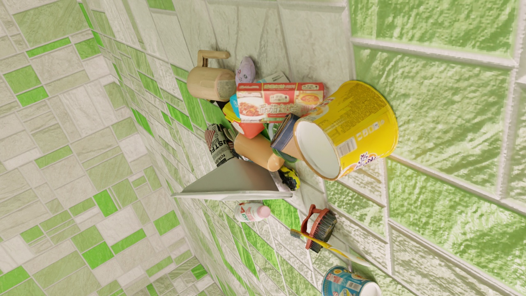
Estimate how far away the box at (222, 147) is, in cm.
115.1
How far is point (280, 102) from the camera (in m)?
0.670
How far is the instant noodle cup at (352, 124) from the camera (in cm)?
59.1
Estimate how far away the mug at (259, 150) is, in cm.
94.1
